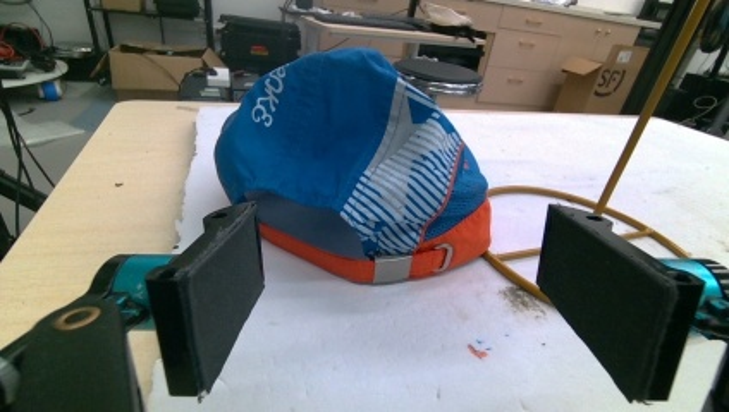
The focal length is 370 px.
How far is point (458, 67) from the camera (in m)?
1.34
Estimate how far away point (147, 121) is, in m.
0.41
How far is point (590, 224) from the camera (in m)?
0.09
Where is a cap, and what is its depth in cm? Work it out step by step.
Location: (353, 162)
Edge pixels: (264, 76), (442, 272)
Apparent size = √((442 - 264)² + (272 - 76)²) = 265 px
True size ≈ 14.9 cm
Distance from the camera = focal length × true size / apparent size = 370 × 14.9 / 265 = 20.8 cm
